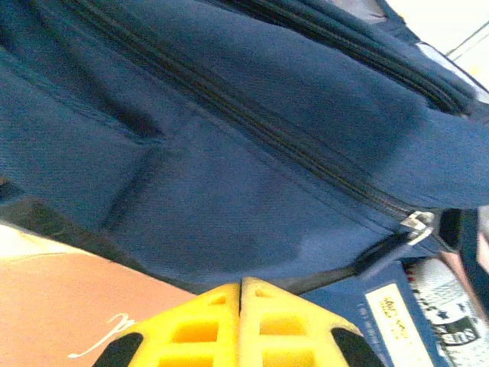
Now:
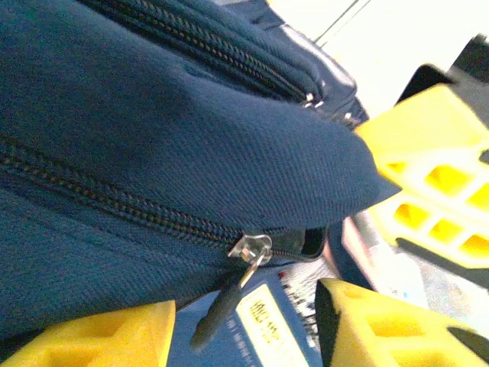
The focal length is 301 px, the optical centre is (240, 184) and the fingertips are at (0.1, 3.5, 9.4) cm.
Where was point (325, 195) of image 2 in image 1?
out of view
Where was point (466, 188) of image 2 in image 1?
out of view
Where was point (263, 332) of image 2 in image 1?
[392, 328]
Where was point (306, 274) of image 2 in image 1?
[437, 284]
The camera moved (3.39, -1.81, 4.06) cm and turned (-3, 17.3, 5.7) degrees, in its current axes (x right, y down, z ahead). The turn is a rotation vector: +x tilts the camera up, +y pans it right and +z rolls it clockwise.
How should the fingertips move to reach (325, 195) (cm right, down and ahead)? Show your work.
In image 1: out of view, so can't triangulate
Estimated depth: about 7.7 cm
Right of the camera = (x - centre x) * depth / focal length = (325 - 240) * 7.7 / 301 = 2.2 cm
Down from the camera = (y - centre y) * depth / focal length = (195 - 184) * 7.7 / 301 = 0.3 cm
Offset = (right, down, depth) - fingertips = (2.2, 0.3, 7.7) - (0.1, 3.5, 9.4) = (2.1, -3.2, -1.7) cm
Would closing now pinch that exact spot? no
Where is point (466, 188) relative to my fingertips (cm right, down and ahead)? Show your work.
In image 1: out of view, so can't triangulate
Estimated depth: about 8.9 cm
Right of the camera = (x - centre x) * depth / focal length = (466 - 240) * 8.9 / 301 = 6.7 cm
Down from the camera = (y - centre y) * depth / focal length = (188 - 184) * 8.9 / 301 = 0.1 cm
Offset = (right, down, depth) - fingertips = (6.7, 0.1, 8.9) - (0.1, 3.5, 9.4) = (6.6, -3.4, -0.5) cm
Would closing now pinch that exact spot? no
